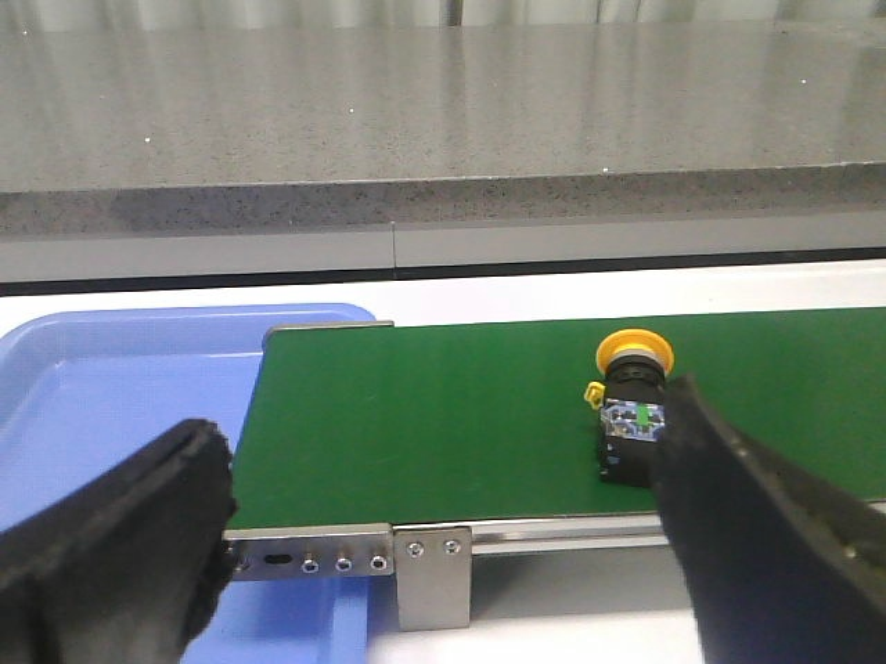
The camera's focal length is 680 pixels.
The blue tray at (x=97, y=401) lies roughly 40 cm from the fingertips.
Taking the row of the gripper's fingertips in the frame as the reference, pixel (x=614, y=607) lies below it.
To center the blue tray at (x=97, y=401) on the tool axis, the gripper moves 22 cm to the left and 14 cm down.
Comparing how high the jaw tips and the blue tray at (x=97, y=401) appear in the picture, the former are lower.
